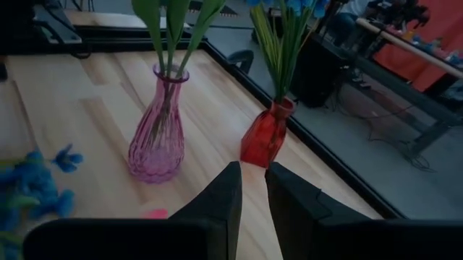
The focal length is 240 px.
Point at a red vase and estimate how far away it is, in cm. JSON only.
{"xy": [262, 139], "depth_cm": 34.9}
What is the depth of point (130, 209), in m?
0.263
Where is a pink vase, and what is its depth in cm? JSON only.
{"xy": [156, 150], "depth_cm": 27.3}
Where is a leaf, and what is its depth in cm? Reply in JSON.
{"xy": [152, 11], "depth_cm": 16.4}
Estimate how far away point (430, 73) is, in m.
2.453
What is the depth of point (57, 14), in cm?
41.1
